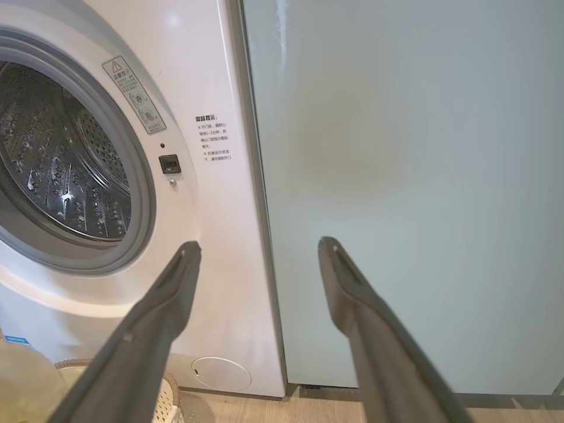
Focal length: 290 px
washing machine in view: 1
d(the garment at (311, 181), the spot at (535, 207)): not in view
